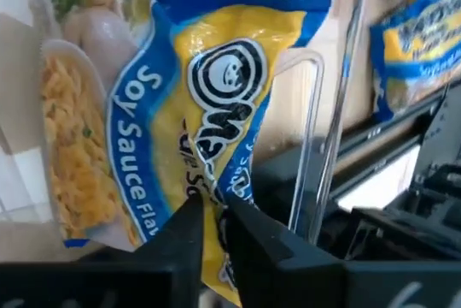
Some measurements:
Based on the wrist camera, what up or down move of the end effector aligns it with the blue-and-yellow Maruchan packet near (192, 128) in cm? Number only. Use signs: + is down. -> -3.3
Is the blue-and-yellow Maruchan packet near (192, 128) left or right of the gripper, and by how much in cm? Number only. Count right as positive. -> -1.0
